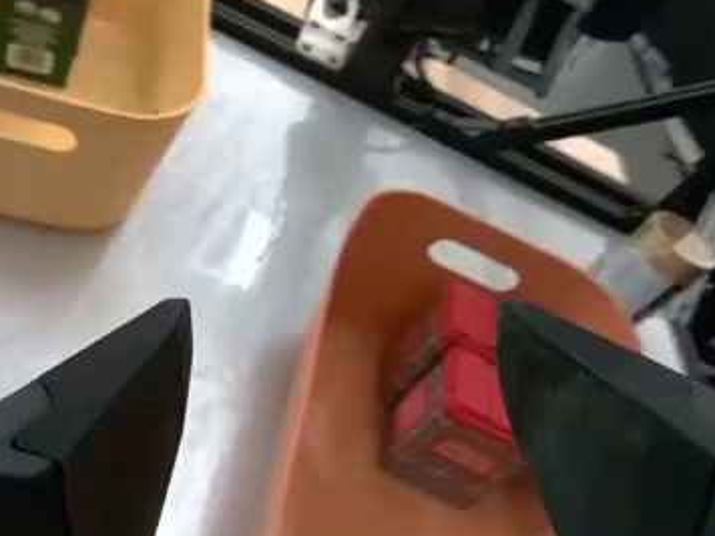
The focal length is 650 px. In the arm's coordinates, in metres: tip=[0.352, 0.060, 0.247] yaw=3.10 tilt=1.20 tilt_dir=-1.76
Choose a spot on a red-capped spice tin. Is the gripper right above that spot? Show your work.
Red-capped spice tin: at (450, 440)
Spot straight below the gripper: below the image
Error right in the image ≈ 0.159 m
Error up in the image ≈ 0.113 m
Image right, in the arm's axes = (cos(yaw), sin(yaw)) = (cos(3.10), sin(3.10)) = (-0.999, 0.042)
Image up, in the arm's axes = (-sin(yaw), cos(yaw)) = (-0.042, -0.999)
Move = error right × image right + error up × image up = 0.159 × (-0.999, 0.042) + 0.113 × (-0.042, -0.999) = (-0.164, -0.106) m
Goal = tip + move = (0.352, 0.060) + (-0.164, -0.106) = (0.188, -0.046) m
Distance to move = √((-0.164)² + (-0.106)²) = 0.195 m
Lined up (within 0.02 m)? 0.195 ≥ 0.02, so no
